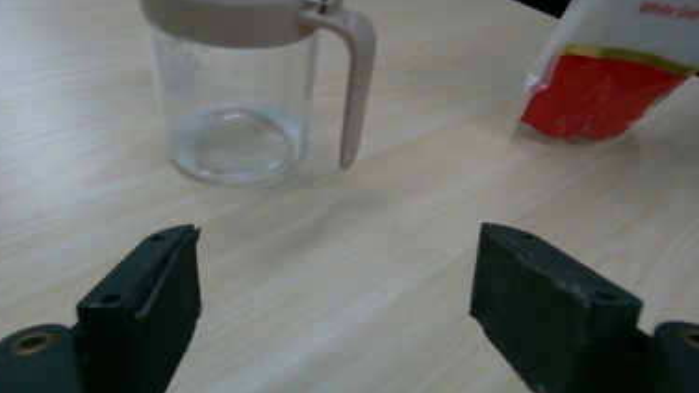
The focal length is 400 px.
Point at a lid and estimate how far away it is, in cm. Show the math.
Position in the image: (225, 21)
Edge pixels: (151, 22), (297, 22)
Size in the image = 297 − 151 = 146 px
True size ≈ 6.0 cm
Depth = focal length × true size / size in the image = 400 × 6.0 / 146 = 16.4 cm
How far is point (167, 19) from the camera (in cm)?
15.7
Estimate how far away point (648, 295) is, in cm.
19.1
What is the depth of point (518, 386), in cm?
15.3
